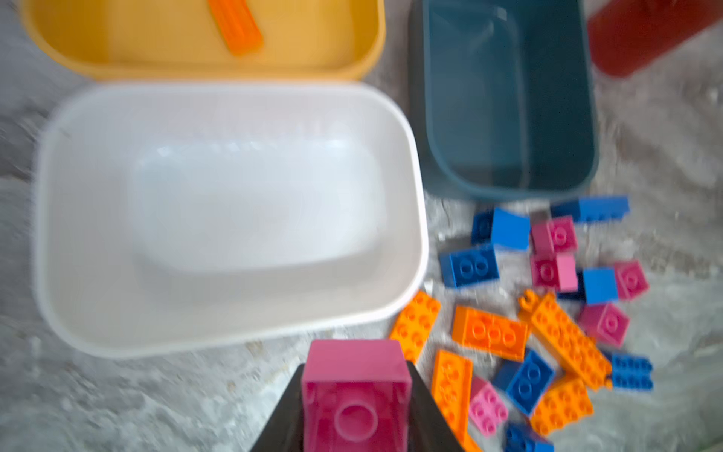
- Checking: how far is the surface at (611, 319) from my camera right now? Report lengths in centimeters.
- The surface at (611, 319) sits 25.9 centimeters from the camera.
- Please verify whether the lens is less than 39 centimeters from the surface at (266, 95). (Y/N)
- Y.
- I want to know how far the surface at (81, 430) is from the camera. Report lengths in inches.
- The camera sees the surface at (81, 430) at a depth of 7.6 inches.
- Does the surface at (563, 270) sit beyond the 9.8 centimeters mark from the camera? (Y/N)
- Y.
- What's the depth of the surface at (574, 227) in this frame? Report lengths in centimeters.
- The depth of the surface at (574, 227) is 29.0 centimeters.
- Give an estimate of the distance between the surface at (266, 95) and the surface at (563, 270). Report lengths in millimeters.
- The surface at (266, 95) and the surface at (563, 270) are 304 millimeters apart.
